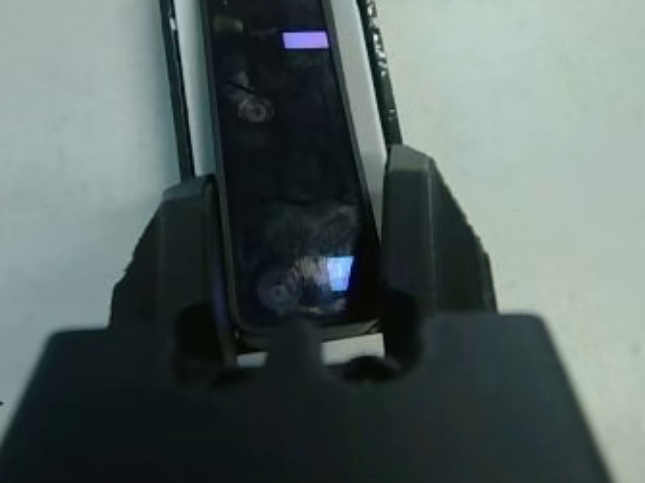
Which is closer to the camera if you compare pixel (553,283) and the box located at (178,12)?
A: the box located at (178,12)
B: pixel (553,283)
A
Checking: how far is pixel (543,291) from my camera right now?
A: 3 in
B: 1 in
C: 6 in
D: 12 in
C
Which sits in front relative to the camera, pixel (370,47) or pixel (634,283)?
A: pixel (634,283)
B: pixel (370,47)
B
